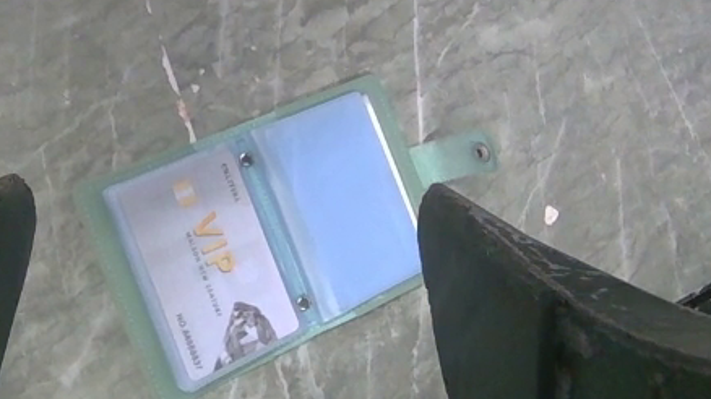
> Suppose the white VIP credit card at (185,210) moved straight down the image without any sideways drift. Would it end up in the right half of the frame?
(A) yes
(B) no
B
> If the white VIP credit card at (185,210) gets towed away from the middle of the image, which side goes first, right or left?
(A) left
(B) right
A
